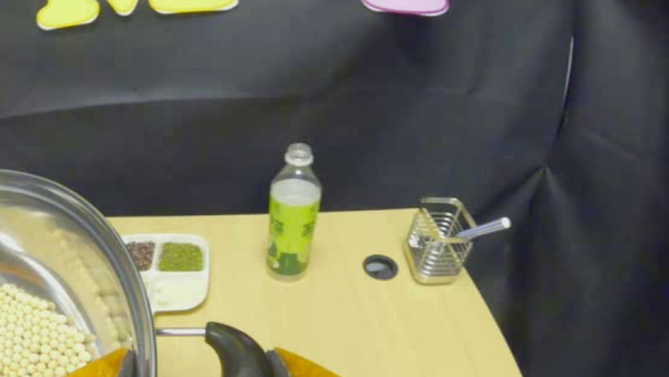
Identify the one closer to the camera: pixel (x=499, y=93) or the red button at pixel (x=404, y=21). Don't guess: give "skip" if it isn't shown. skip
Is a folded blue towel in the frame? No
